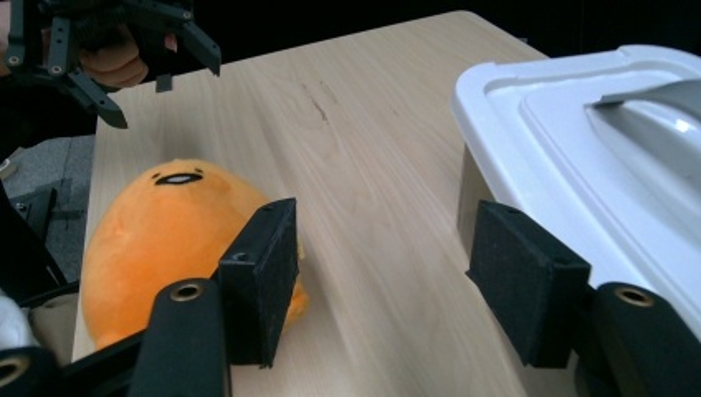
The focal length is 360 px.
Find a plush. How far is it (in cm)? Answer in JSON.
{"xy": [174, 220], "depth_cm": 19.7}
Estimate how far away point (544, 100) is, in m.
0.21
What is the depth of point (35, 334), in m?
0.35
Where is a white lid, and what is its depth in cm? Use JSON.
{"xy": [602, 181], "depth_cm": 16.8}
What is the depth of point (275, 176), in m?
0.37
